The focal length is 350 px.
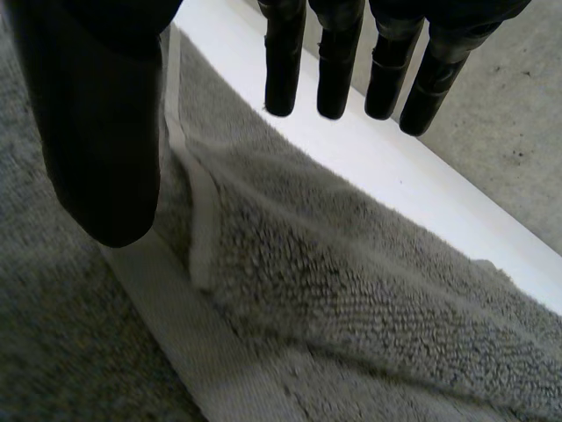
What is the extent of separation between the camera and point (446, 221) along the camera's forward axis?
39.5 cm

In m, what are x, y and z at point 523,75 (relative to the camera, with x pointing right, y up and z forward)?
(0.364, 0.197, 0.507)

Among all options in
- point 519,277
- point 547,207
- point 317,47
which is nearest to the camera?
point 519,277

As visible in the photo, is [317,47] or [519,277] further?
[317,47]

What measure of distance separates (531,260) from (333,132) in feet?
1.02

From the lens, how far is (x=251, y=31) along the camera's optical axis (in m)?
0.58

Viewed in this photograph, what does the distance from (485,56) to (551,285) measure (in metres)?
0.35

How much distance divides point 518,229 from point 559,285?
109mm

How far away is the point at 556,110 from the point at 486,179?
0.13 metres

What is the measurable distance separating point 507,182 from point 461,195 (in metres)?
0.11

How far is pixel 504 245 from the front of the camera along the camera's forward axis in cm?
43.5

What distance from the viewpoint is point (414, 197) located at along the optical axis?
39.4cm

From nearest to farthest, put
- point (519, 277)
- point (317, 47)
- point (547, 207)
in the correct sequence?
point (519, 277)
point (547, 207)
point (317, 47)

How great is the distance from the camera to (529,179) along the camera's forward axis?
1.729 feet

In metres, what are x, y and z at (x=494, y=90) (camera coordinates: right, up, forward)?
(0.337, 0.182, 0.532)

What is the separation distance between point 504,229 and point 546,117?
180mm

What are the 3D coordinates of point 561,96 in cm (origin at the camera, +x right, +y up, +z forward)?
(40.2, 15.9, 48.7)

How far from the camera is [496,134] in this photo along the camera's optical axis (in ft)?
1.77

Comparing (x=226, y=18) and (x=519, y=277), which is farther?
(x=226, y=18)

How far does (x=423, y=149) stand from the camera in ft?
1.89

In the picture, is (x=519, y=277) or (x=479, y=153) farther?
(x=479, y=153)

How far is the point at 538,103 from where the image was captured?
1.649ft

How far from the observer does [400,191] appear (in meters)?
0.39
